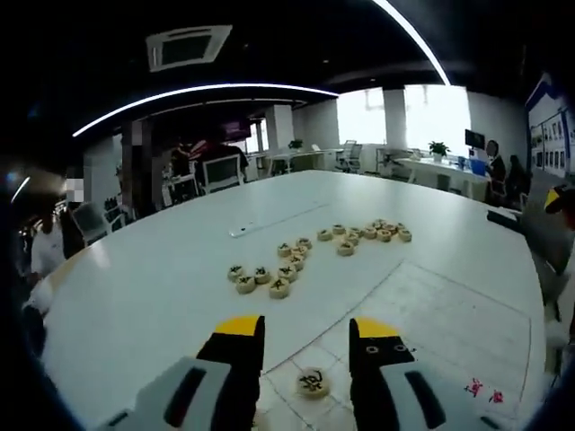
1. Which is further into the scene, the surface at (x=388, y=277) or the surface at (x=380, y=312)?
the surface at (x=388, y=277)
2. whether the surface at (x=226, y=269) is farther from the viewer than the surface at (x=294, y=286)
yes
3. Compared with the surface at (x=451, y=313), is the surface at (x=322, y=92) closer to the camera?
no
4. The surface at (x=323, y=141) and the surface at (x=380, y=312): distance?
roughly 636.0 cm
